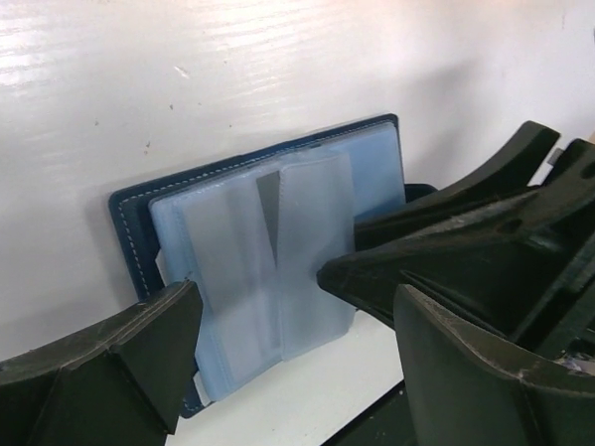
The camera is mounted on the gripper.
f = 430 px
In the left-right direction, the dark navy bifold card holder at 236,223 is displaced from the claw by 3 cm left.
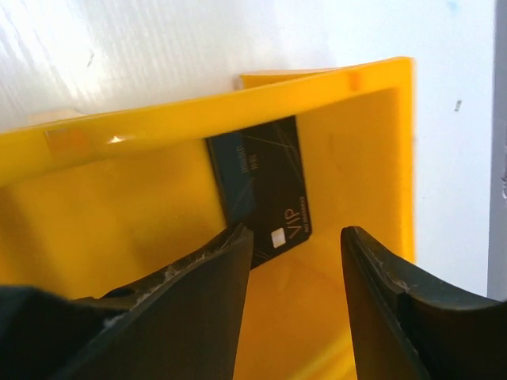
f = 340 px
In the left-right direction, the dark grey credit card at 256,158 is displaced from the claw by 2 cm left.
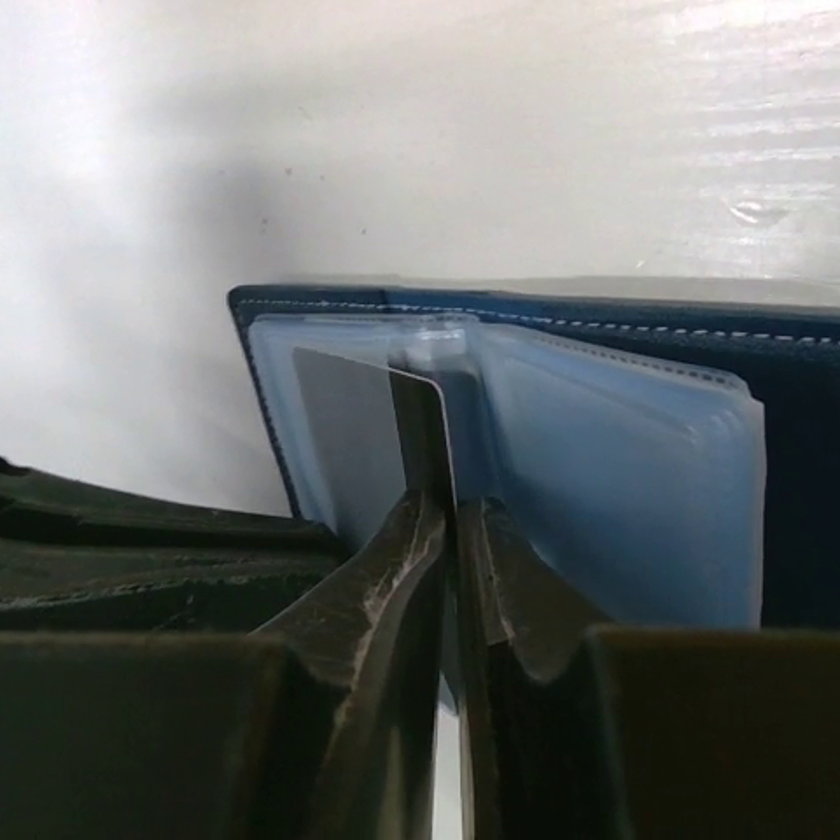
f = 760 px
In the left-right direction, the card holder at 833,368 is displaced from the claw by 5 cm right.
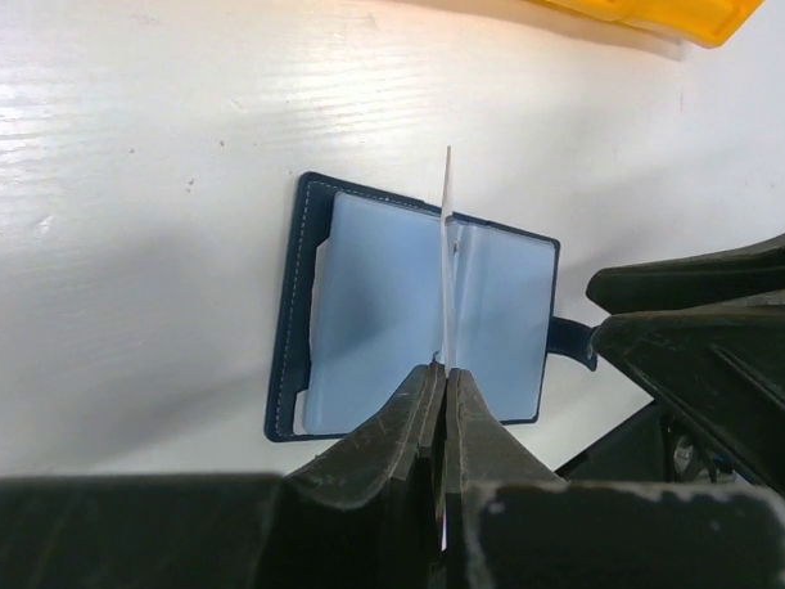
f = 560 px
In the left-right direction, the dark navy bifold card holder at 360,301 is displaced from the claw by 4 cm left.
